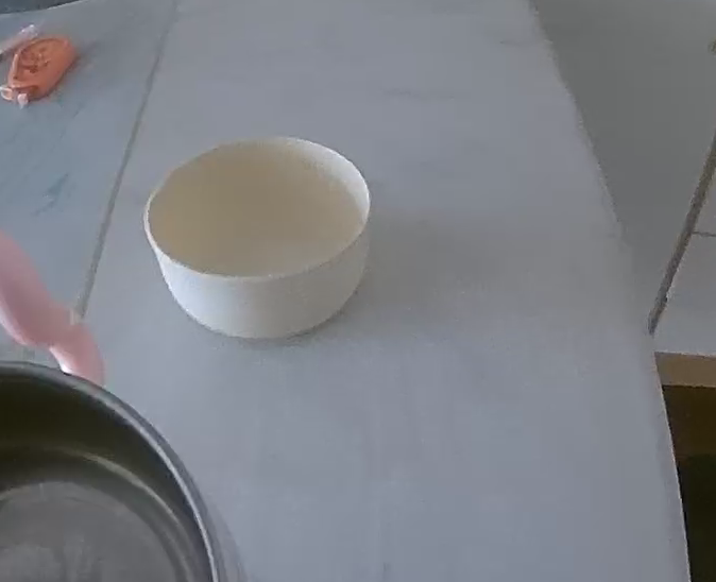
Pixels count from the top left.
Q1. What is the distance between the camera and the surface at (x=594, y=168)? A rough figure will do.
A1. The depth of the surface at (x=594, y=168) is 52 centimeters.

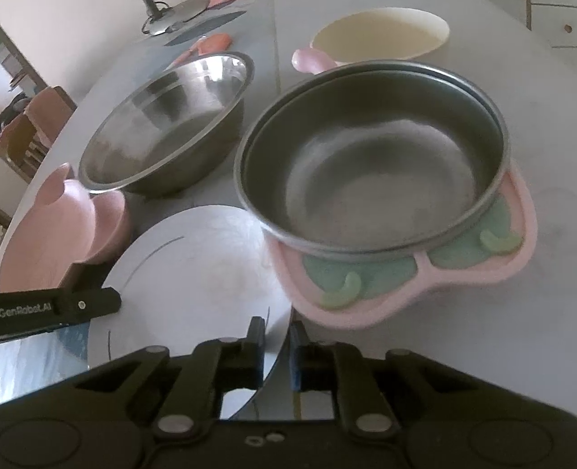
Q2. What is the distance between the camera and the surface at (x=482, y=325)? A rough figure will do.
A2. The depth of the surface at (x=482, y=325) is 14 centimeters.

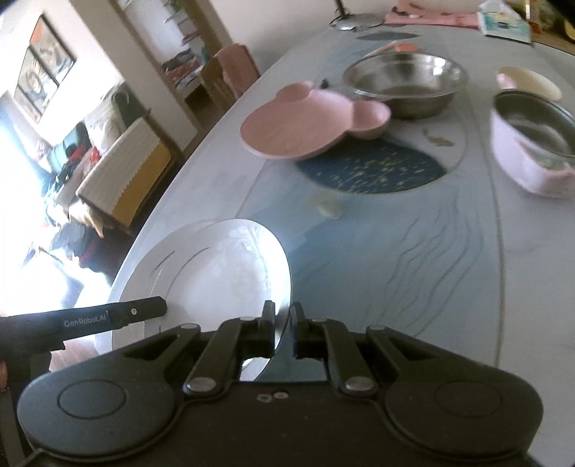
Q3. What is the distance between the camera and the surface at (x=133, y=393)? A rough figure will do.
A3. The depth of the surface at (x=133, y=393) is 5 centimeters.

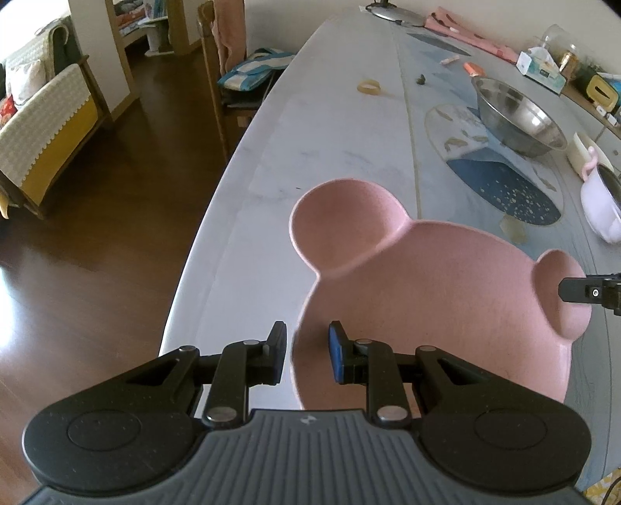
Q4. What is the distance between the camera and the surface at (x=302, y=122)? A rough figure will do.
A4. The depth of the surface at (x=302, y=122) is 32 centimeters.

